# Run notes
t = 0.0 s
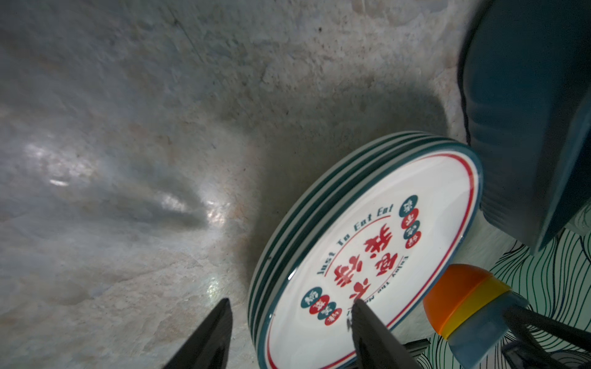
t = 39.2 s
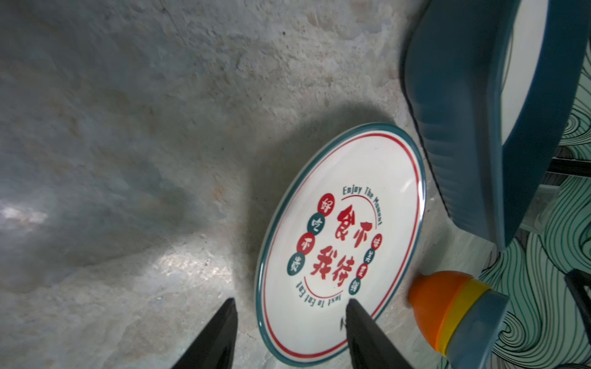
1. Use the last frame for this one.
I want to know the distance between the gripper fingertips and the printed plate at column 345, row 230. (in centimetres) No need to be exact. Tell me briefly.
The fingertips are 11 centimetres from the printed plate at column 345, row 230.
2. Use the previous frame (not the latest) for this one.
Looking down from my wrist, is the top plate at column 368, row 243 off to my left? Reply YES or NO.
NO.
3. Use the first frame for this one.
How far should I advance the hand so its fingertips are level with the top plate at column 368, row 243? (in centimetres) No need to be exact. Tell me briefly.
Estimated 6 centimetres.
